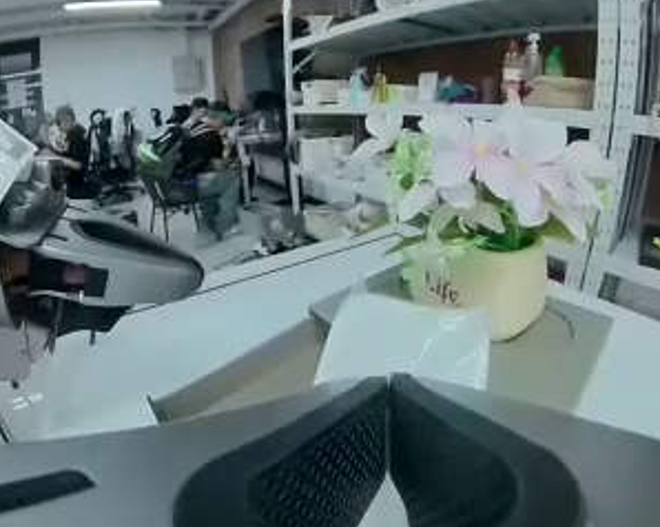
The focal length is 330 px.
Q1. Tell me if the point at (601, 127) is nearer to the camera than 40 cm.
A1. no

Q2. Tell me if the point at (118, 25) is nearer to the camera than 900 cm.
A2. yes

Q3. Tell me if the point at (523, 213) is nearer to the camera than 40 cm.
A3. yes

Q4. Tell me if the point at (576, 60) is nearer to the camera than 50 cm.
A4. no

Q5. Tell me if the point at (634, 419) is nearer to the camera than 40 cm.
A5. yes

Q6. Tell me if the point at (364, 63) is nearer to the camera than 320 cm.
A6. yes

